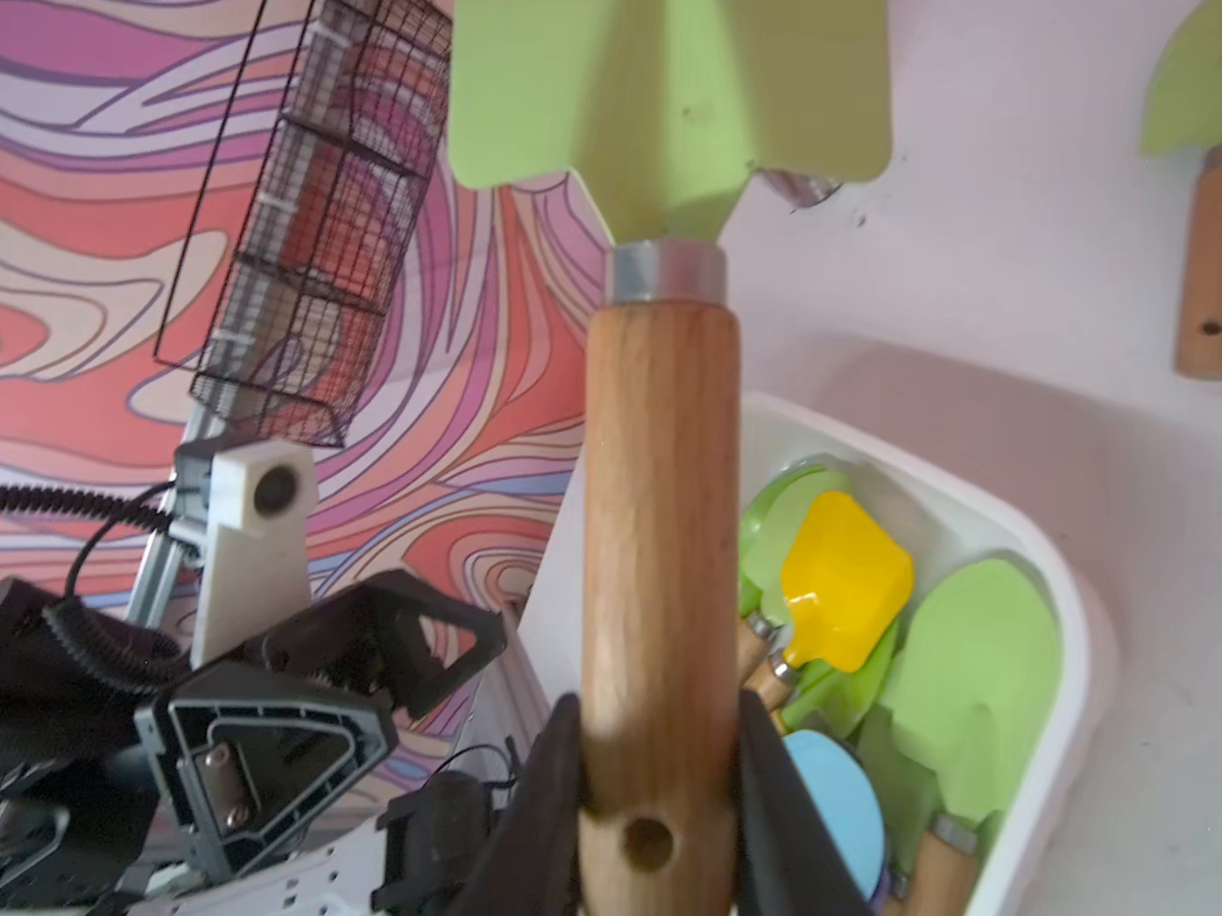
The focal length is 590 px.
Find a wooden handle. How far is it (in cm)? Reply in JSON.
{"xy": [662, 501], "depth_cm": 7.7}
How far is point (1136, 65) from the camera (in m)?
0.30
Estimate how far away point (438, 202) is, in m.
0.65
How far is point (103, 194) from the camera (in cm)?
51.9
